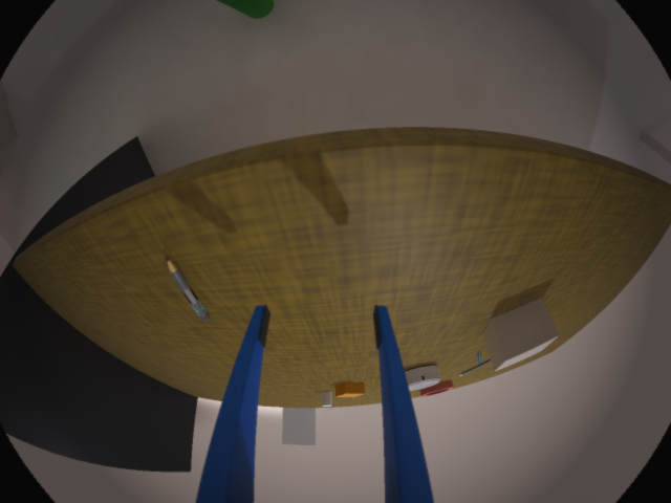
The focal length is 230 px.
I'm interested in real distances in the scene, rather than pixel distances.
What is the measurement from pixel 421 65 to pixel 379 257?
742 mm

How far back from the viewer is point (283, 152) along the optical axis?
110 millimetres

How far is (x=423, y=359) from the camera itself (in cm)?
35.8

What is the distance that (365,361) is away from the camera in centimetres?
33.1

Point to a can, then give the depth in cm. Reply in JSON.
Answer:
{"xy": [423, 376], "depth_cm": 36.5}

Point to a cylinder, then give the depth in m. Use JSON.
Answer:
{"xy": [326, 399], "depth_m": 0.491}

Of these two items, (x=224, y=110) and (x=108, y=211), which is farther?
(x=224, y=110)

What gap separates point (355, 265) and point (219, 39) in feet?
2.63

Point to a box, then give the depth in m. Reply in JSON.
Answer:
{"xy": [519, 333], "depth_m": 0.228}

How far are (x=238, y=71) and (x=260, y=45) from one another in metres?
0.11

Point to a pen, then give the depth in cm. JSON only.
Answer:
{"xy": [187, 289], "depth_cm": 17.2}

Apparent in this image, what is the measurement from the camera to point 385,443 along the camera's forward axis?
0.276 ft

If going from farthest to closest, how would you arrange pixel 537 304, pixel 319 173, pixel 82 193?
pixel 82 193 → pixel 537 304 → pixel 319 173

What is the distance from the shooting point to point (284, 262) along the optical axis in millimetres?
163

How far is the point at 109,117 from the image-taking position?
51.5cm

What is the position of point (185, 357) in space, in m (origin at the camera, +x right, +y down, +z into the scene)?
(-0.280, 0.198, 0.342)

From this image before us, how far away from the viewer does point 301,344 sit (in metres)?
0.27

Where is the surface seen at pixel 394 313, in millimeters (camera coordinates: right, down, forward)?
(59, 63, 224)

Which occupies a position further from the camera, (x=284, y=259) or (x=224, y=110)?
(x=224, y=110)

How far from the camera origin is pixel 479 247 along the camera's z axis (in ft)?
0.53

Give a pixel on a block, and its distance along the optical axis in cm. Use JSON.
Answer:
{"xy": [349, 389], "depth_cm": 42.3}

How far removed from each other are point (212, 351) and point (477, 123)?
1022 mm
